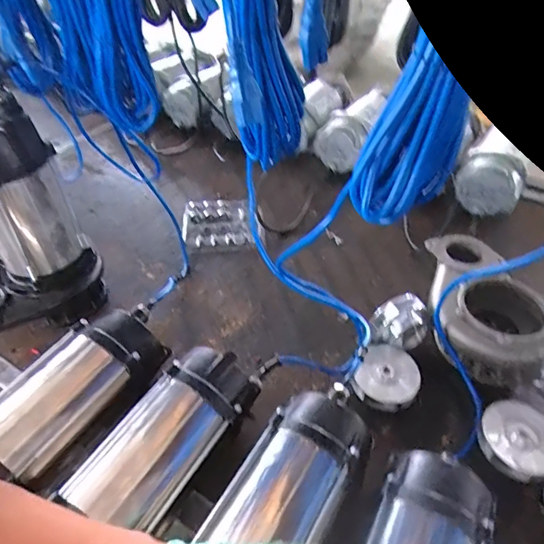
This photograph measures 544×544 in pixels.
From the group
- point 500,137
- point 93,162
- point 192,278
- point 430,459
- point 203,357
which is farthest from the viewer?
point 93,162

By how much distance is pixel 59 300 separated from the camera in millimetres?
720

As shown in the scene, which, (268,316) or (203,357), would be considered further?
(268,316)

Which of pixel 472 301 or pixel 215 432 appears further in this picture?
pixel 472 301

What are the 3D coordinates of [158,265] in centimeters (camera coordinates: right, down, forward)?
(-22.4, -1.4, 88.3)

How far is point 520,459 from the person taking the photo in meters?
0.57

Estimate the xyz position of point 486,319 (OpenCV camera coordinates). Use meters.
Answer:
(0.356, 0.080, 0.738)

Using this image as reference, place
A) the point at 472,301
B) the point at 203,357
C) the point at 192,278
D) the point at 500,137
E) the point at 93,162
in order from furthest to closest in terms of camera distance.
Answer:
the point at 93,162
the point at 500,137
the point at 192,278
the point at 472,301
the point at 203,357

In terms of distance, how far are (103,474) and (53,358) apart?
7.07 inches

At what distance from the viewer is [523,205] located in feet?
3.23

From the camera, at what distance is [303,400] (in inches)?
21.55

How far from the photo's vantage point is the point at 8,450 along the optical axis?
1.658ft

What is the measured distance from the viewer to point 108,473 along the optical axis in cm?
48.0

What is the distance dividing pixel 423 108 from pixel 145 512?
48.0cm

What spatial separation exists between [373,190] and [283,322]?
38.4cm

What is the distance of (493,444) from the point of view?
1.927 feet

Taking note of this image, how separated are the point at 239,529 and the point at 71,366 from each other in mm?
294

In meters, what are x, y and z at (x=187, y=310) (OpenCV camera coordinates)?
(-0.152, 0.070, 0.803)

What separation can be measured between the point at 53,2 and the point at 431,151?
1.716 ft

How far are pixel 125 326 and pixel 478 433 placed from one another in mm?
497

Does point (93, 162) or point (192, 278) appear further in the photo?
point (93, 162)

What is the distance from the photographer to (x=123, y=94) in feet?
2.07

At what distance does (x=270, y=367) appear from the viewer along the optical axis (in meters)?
0.64
